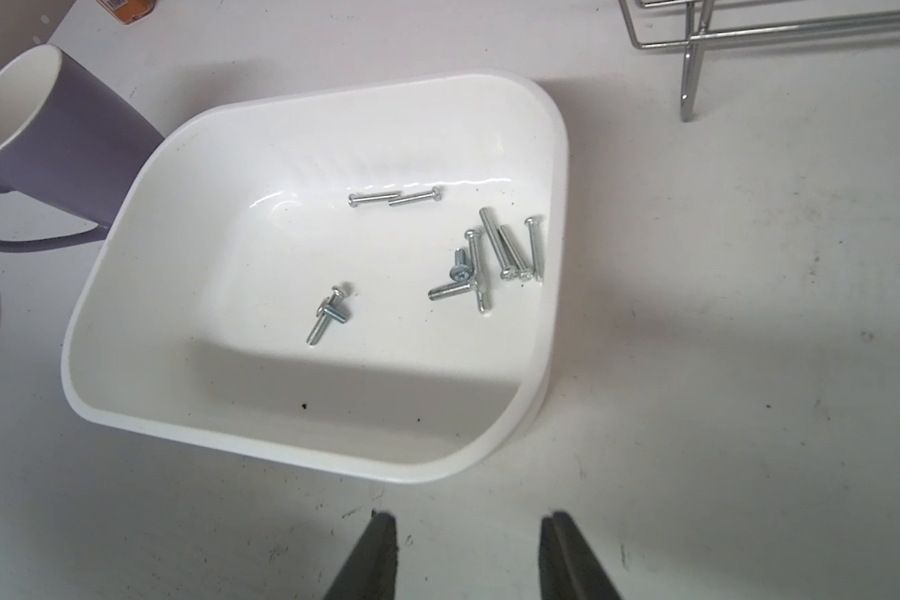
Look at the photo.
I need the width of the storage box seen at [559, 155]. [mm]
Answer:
I'd estimate 173 mm.
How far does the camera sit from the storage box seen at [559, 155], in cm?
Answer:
The depth is 17.2 cm.
